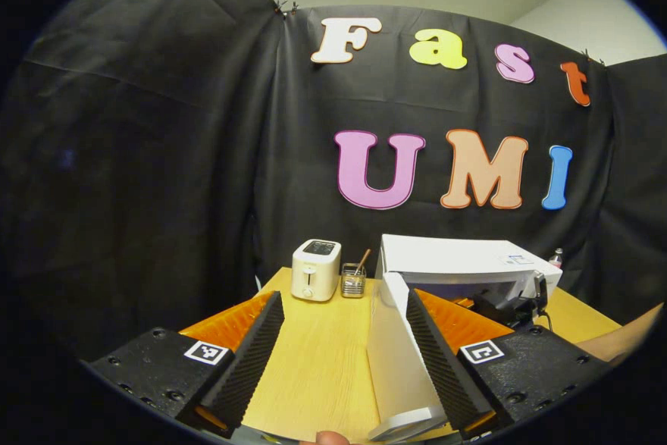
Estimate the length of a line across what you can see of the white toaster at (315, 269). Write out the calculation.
Physical size ≈ 12.9 cm
Edge pixels: (291, 268), (338, 271)
Size in the image = √((338 − 291)² + (271 − 268)²) = 47 px
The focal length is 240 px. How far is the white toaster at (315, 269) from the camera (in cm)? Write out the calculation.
Depth = focal length × physical size / size in the image = 240 × 12.9 / 47 = 65.9 cm
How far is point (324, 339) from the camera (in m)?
0.46
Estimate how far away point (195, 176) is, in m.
0.56
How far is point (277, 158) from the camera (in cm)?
85.5
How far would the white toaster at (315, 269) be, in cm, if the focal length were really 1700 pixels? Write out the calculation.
Depth = focal length × physical size / size in the image = 1700 × 12.9 / 47 = 466.6 cm
